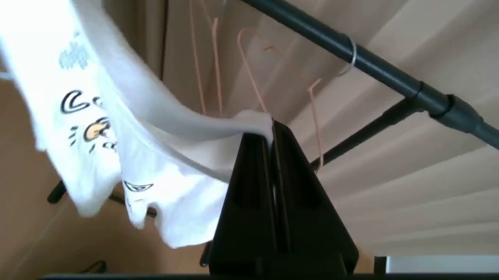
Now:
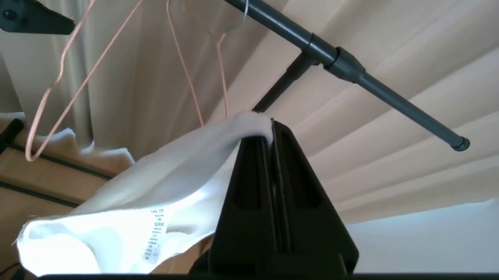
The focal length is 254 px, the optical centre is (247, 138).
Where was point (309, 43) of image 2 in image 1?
[417, 93]
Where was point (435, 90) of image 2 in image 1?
out of view
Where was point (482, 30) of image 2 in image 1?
out of view
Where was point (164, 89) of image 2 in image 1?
[231, 110]
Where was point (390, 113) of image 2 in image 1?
[484, 146]
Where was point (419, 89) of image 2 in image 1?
out of view
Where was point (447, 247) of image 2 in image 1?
out of view
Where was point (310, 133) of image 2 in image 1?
[380, 159]
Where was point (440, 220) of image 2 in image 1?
out of view
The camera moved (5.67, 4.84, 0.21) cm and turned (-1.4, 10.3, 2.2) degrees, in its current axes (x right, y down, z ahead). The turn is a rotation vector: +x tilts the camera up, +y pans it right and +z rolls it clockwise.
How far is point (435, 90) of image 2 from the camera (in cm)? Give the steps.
In image 1: out of view, so can't triangulate
Depth by eye ≈ 55.8 cm
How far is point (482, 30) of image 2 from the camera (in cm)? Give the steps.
In image 1: out of view, so can't triangulate
Depth by eye ≈ 44.8 cm
